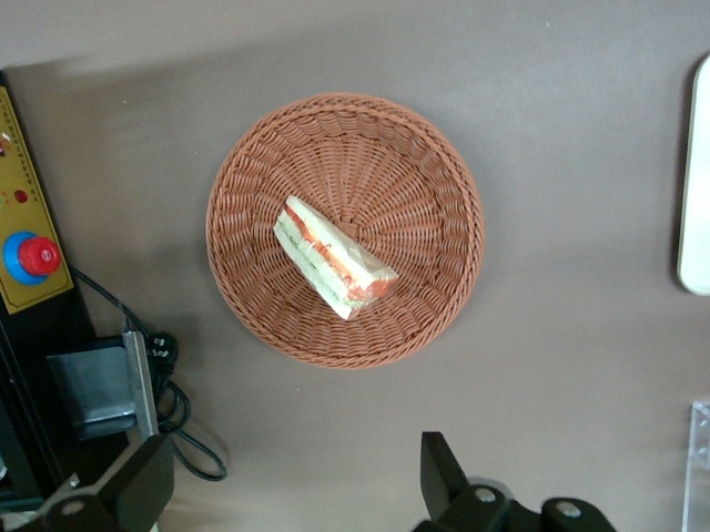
real distance the basket at (445, 188) to the worktop at (556, 366)	0.269 meters
sensor-to-worktop at (556, 366) distance	0.536 meters
camera proximity the point at (559, 277) vs the sandwich at (334, 257)	the sandwich at (334, 257)
the point at (537, 53) observed depth	0.449 meters
Euclidean distance the point at (537, 53) to the sandwich at (334, 257)	0.304 meters
the basket at (445, 188) camera depth	0.462 meters
sensor-to-point at (595, 215) distance	0.487 meters
